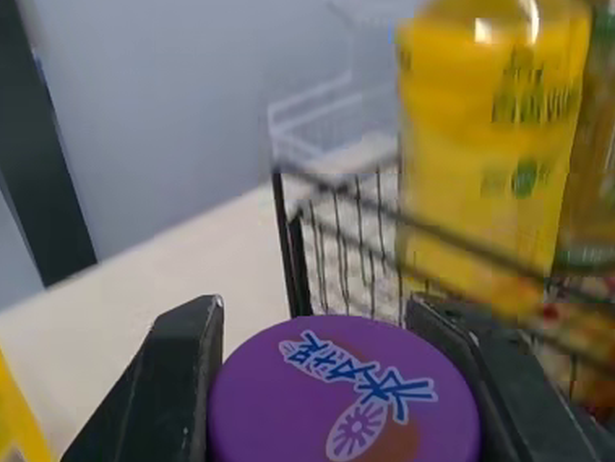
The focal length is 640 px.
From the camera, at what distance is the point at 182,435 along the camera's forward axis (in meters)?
0.062

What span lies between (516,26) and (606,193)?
9.5cm

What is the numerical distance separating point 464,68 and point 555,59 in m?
0.027

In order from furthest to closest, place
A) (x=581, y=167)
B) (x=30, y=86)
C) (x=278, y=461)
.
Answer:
(x=30, y=86) > (x=581, y=167) > (x=278, y=461)

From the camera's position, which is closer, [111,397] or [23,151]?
[111,397]

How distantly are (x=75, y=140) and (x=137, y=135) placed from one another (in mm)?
78

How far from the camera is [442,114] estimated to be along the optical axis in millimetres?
214

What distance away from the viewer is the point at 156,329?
0.261ft

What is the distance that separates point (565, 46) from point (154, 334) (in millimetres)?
172

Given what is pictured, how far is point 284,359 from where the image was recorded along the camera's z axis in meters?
0.077

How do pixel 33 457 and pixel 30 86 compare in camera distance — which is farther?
pixel 30 86

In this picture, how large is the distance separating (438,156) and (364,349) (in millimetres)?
155

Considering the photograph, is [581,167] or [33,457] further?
[33,457]

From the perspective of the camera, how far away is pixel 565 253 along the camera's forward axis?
278 mm

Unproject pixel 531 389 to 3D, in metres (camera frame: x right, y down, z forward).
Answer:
(0.024, 0.017, 0.070)

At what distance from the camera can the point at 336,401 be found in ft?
0.232

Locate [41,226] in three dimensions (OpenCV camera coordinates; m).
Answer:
(-0.296, -0.005, 0.694)

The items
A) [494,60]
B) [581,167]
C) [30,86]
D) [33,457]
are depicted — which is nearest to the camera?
[494,60]

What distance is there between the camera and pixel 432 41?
0.208m

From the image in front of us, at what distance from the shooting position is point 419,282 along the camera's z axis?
0.847 feet

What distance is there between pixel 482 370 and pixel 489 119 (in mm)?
148

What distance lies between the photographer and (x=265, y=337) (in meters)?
0.081

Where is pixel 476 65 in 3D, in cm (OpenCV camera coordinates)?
(5.1, -5.0, 20.1)
